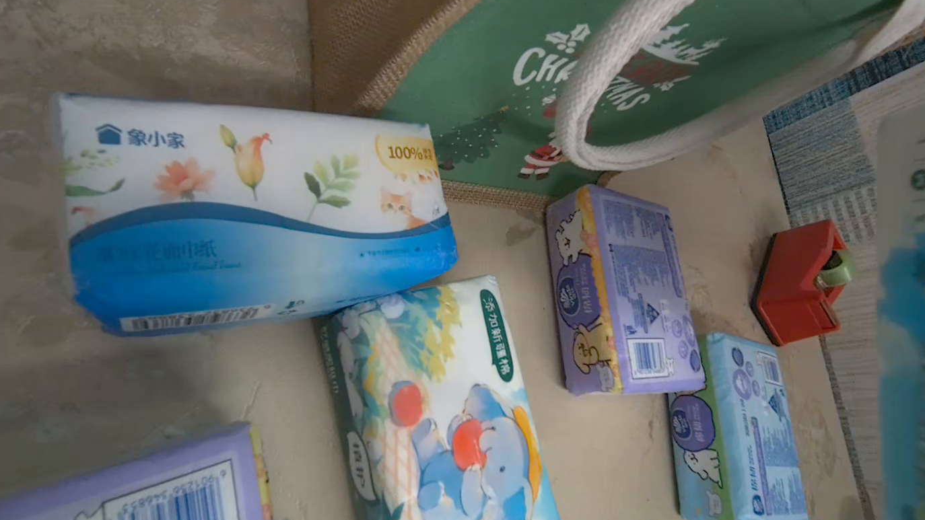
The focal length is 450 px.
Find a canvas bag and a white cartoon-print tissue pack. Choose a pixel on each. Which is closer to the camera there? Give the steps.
Canvas bag: at (554, 9), depth: about 18.0 cm
White cartoon-print tissue pack: at (240, 214), depth: about 15.3 cm
Depths: 15.3 < 18.0
Closer to the camera: white cartoon-print tissue pack
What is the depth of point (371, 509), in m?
0.201
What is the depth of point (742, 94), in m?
0.245
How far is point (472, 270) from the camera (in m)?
0.300
